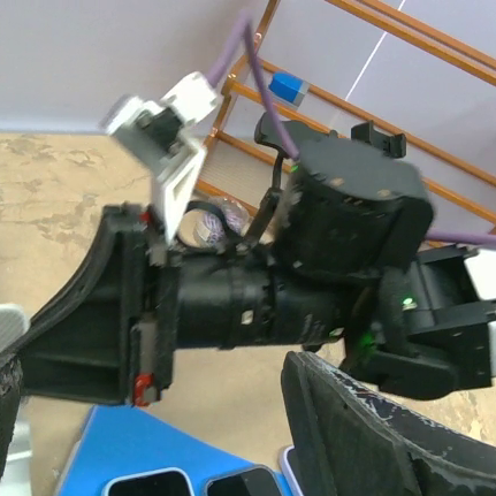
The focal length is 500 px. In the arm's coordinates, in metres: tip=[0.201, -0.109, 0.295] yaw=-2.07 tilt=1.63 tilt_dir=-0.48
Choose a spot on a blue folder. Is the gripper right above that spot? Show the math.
Blue folder: pixel (131, 443)
Spot straight below the gripper: below the picture
Offset right in the picture ≈ 0.049 m
Offset up in the picture ≈ 0.119 m
Picture right, in the arm's axes = (cos(yaw), sin(yaw)) = (cos(-2.07), sin(-2.07)) = (-0.479, -0.878)
Picture up, in the arm's axes = (-sin(yaw), cos(yaw)) = (0.878, -0.479)
Move = offset right × picture right + offset up × picture up = 0.049 × (-0.479, -0.878) + 0.119 × (0.878, -0.479) = (0.081, -0.100) m
Goal = tip + move = (0.201, -0.109) + (0.081, -0.100) = (0.282, -0.209) m
Distance to move = √(0.081² + (-0.100)²) = 0.129 m
Lined up (within 0.02 m)? 0.129 ≥ 0.02, so no
